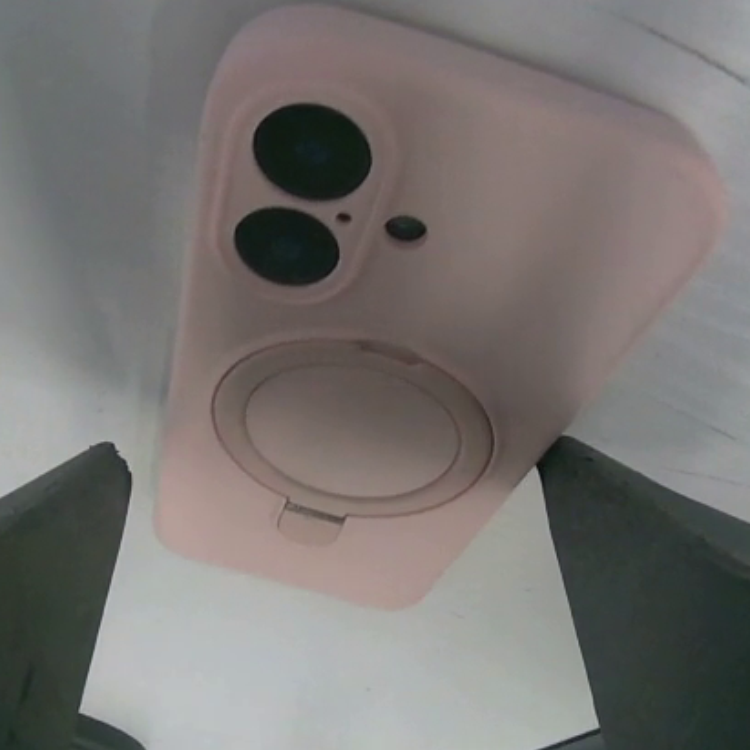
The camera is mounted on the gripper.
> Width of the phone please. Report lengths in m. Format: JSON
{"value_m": 0.074}
